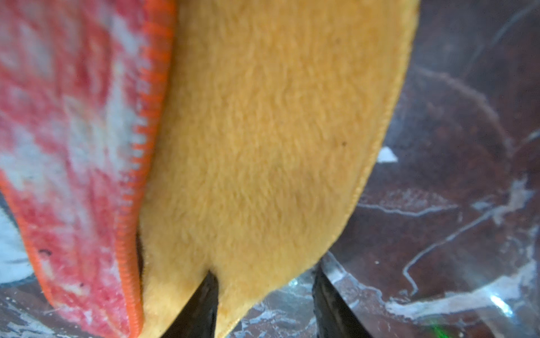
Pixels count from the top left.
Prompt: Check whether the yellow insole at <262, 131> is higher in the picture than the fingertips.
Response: yes

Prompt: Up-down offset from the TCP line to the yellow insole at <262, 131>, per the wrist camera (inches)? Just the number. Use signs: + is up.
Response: 2.8

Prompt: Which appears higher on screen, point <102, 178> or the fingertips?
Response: point <102, 178>

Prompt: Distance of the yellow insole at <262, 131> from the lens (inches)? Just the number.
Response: 2.3

